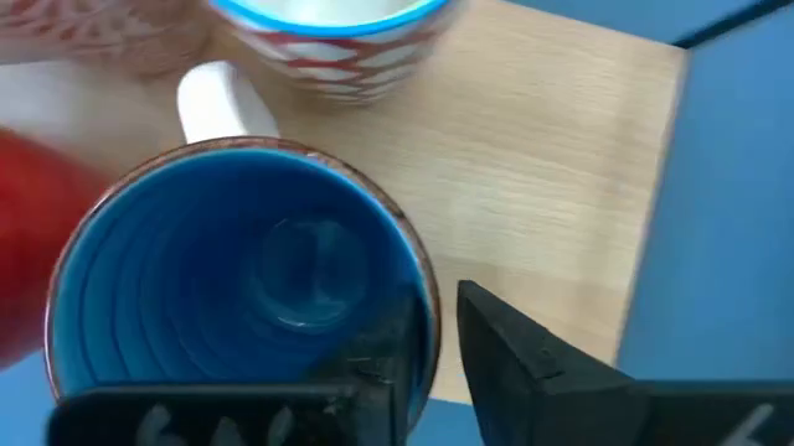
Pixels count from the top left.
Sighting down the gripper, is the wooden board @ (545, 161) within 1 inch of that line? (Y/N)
N
